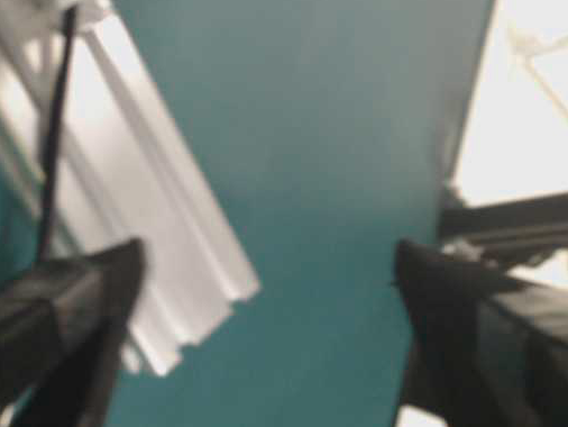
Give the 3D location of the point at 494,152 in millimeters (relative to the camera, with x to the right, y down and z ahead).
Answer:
(143, -41, 485)

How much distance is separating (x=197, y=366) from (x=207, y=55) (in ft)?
0.457

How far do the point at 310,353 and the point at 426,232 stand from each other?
0.382 feet

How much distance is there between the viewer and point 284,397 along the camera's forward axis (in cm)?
33.7

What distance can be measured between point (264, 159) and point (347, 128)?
64mm

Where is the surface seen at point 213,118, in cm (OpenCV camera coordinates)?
(-3.2, -4.3, 32.6)

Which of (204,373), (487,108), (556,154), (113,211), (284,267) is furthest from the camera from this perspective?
(556,154)

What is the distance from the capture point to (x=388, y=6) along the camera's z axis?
0.423 m

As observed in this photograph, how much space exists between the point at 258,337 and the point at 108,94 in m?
0.133

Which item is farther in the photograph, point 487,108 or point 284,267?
point 487,108

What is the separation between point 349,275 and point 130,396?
0.138 metres

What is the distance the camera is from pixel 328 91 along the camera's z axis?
0.380m

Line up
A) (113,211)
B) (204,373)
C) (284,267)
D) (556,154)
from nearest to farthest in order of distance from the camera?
(113,211) → (204,373) → (284,267) → (556,154)

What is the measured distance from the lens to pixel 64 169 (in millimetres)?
248

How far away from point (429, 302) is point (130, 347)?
0.513 feet

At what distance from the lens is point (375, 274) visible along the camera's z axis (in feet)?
1.278

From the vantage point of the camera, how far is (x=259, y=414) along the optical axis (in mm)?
326

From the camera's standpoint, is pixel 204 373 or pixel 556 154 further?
pixel 556 154

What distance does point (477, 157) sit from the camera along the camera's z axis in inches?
18.49

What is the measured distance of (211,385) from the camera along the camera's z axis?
0.310m

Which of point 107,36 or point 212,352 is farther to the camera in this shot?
point 212,352

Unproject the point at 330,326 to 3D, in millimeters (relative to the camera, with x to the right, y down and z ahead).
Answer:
(24, 57, 362)

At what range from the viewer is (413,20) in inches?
17.22
